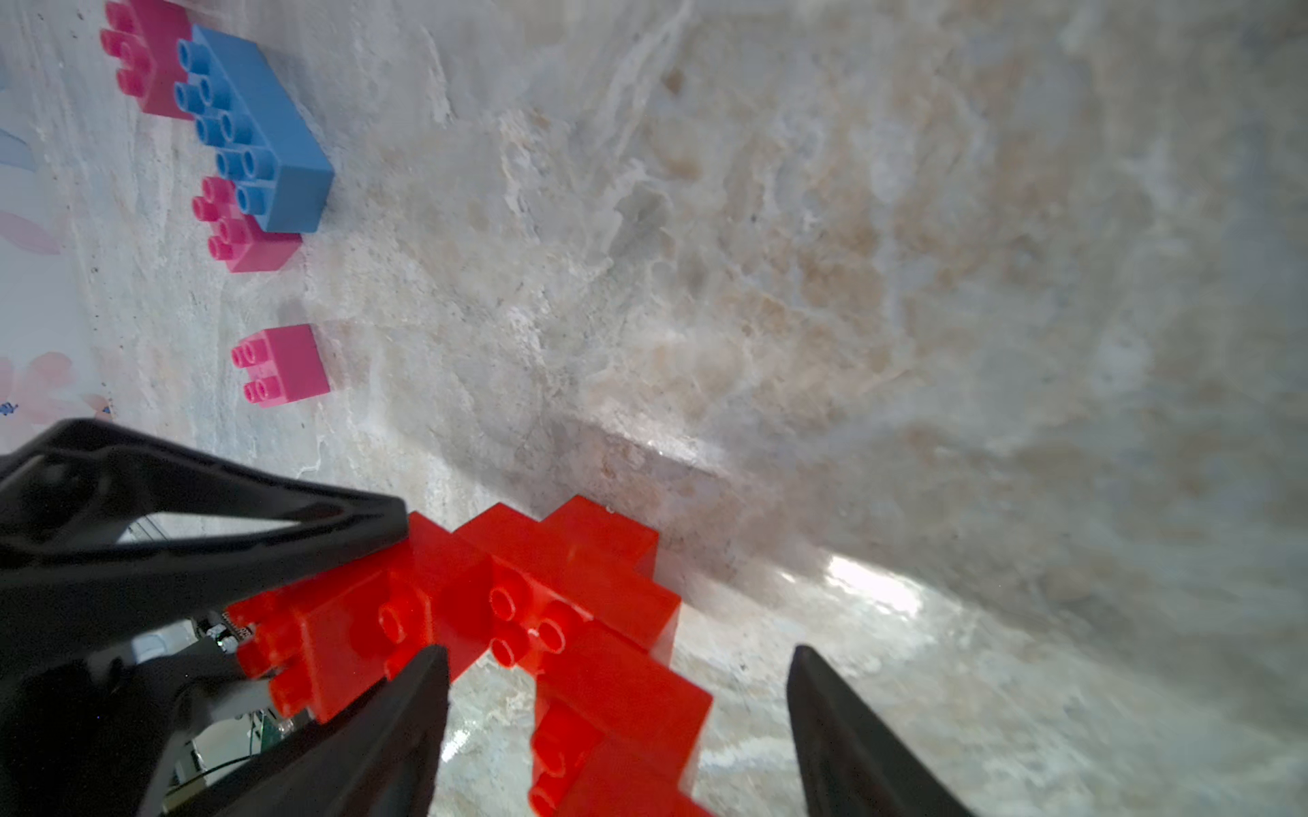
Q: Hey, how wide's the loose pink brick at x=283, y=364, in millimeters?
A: 32 mm.
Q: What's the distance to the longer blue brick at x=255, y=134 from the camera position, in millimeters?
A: 165 mm.
